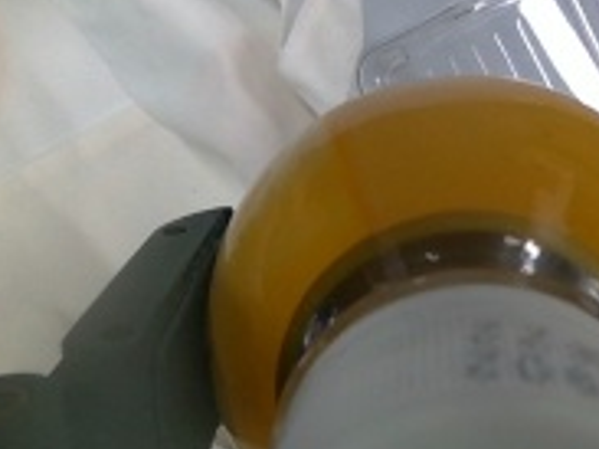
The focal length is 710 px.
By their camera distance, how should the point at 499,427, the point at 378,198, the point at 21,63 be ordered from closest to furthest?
1. the point at 499,427
2. the point at 378,198
3. the point at 21,63

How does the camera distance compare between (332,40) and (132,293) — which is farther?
(332,40)

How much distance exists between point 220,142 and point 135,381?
0.549ft

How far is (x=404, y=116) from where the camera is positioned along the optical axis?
0.264ft

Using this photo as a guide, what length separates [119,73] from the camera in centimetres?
26.7

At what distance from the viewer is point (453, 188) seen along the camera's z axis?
75 millimetres

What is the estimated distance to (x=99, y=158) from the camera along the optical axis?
0.320 meters

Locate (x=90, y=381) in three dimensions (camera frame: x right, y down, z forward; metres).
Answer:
(-0.021, 0.016, 0.074)

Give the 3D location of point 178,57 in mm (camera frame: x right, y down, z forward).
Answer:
(-39, -56, 243)

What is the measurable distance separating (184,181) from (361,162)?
0.796ft

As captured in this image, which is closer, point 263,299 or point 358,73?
point 263,299

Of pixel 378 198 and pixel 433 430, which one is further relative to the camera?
pixel 378 198

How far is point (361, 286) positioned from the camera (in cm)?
7.4

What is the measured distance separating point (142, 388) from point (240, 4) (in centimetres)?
19.4

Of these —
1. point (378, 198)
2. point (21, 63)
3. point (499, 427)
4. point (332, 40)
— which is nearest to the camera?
point (499, 427)

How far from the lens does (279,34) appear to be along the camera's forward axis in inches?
9.60

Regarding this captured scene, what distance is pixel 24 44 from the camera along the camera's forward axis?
0.317 metres

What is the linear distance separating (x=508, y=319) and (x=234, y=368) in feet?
0.122

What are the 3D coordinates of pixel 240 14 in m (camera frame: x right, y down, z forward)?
(-0.019, -0.070, 0.241)

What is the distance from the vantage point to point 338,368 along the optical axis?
0.204 feet

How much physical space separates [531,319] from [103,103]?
0.925 ft

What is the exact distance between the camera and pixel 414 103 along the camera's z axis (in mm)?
81
